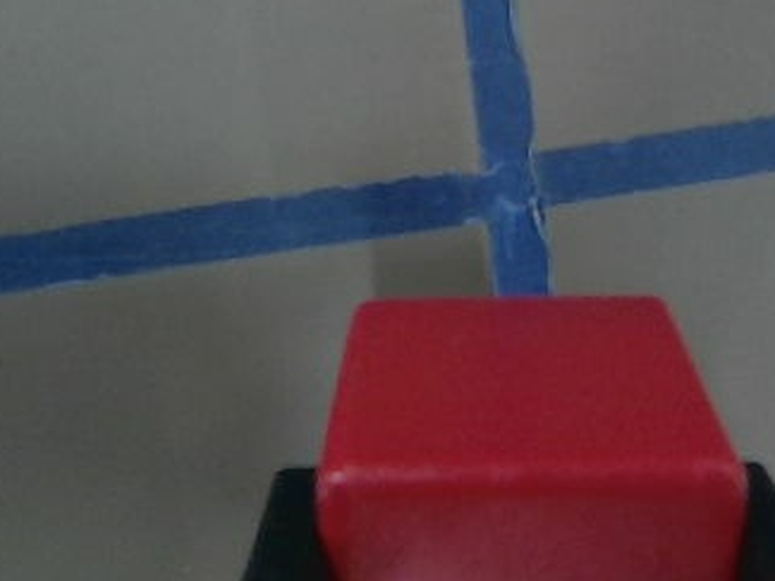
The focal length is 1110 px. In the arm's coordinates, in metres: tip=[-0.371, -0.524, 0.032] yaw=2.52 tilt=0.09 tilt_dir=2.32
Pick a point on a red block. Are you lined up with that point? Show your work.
Red block: at (532, 496)
Where the gripper would land: (515, 526)
Offset right in the image ~ -0.002 m
Offset up in the image ~ 0.016 m
Image right, in the arm's axes = (cos(yaw), sin(yaw)) = (cos(2.52), sin(2.52)) = (-0.813, 0.582)
Image up, in the arm's axes = (-sin(yaw), cos(yaw)) = (-0.582, -0.813)
Move = offset right * image right + offset up * image up = -0.002 * (-0.813, 0.582) + 0.016 * (-0.582, -0.813) = (-0.008, -0.014) m
New position = tip + move = (-0.371, -0.524) + (-0.008, -0.014) = (-0.379, -0.538) m
Length of the move = sqrt((-0.008)**2 + (-0.014)**2) = 0.016 m
Lined up (within 0.02 m)? 0.016 < 0.02, so yes
